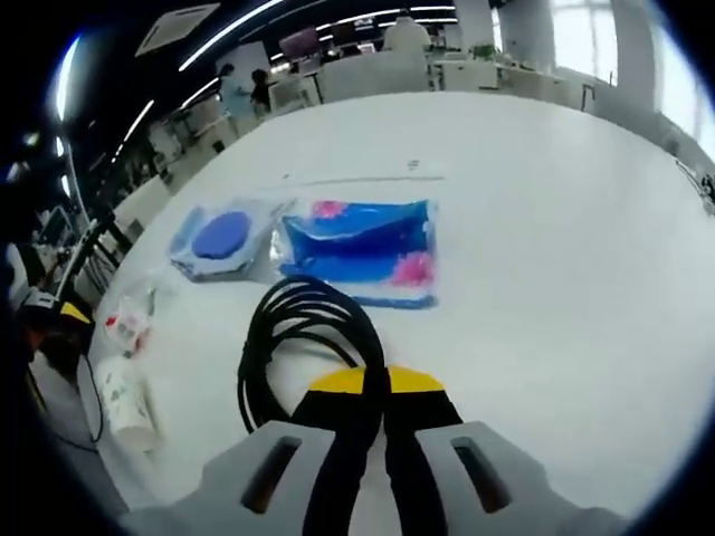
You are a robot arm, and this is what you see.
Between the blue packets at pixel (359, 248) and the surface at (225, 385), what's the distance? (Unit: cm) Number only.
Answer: 15.9
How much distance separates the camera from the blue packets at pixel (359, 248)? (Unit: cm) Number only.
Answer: 18.8
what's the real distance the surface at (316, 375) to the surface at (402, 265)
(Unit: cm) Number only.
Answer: 10.2
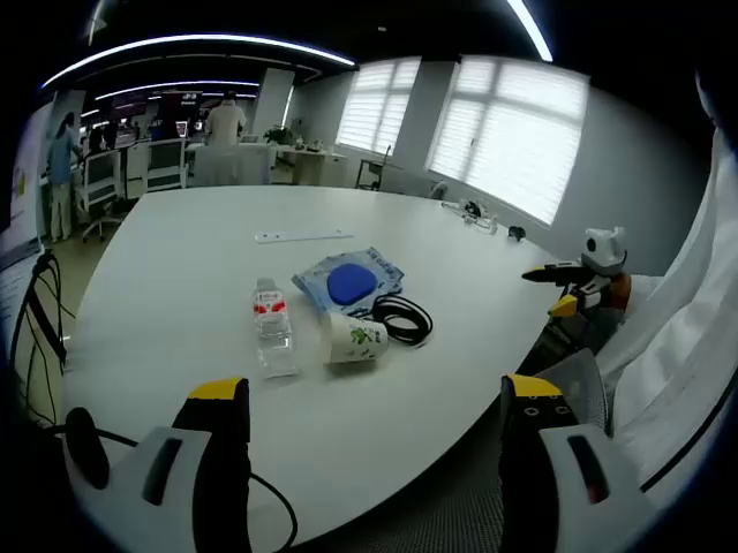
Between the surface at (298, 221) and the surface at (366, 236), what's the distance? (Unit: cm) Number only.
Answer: 22.1
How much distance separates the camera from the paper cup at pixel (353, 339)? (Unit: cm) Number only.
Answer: 30.8
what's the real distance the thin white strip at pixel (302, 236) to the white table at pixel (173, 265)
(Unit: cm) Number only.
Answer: 35.3
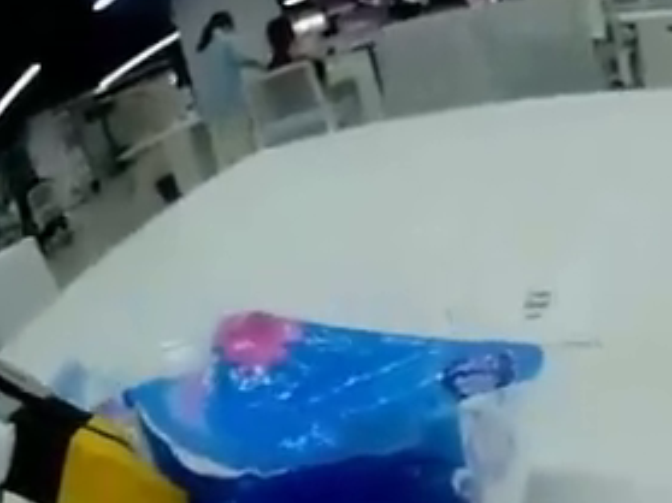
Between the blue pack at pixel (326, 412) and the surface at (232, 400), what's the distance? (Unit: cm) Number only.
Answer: 3.9
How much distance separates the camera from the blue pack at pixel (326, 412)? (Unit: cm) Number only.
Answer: 15.7
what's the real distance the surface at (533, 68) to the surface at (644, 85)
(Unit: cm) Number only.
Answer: 193.2
